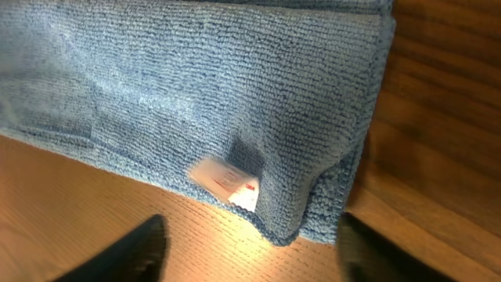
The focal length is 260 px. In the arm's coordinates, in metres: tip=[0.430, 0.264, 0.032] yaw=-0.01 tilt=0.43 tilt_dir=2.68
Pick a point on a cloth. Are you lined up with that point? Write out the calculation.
Cloth: at (150, 84)
Spot straight below the gripper: (263, 211)
Gap right in the picture ≈ -0.065 m
Gap up in the picture ≈ 0.053 m
Picture right, in the arm's axes = (cos(yaw), sin(yaw)) = (cos(-0.01), sin(-0.01)) = (1.000, -0.010)
Picture up, in the arm's axes = (-sin(yaw), cos(yaw)) = (0.010, 1.000)
Move = gap right × picture right + gap up × picture up = -0.065 × (1.000, -0.010) + 0.053 × (0.010, 1.000) = (-0.064, 0.054) m
Goal = tip + move = (0.430, 0.264) + (-0.064, 0.054) = (0.366, 0.318) m
Length of the move = √((-0.064)² + 0.054²) = 0.084 m
Lined up (within 0.02 m)? 0.084 ≥ 0.02, so no
